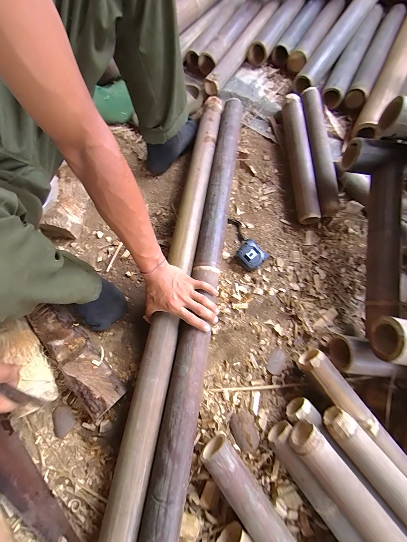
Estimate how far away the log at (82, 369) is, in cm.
45.6
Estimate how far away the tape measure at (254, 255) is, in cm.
55.4
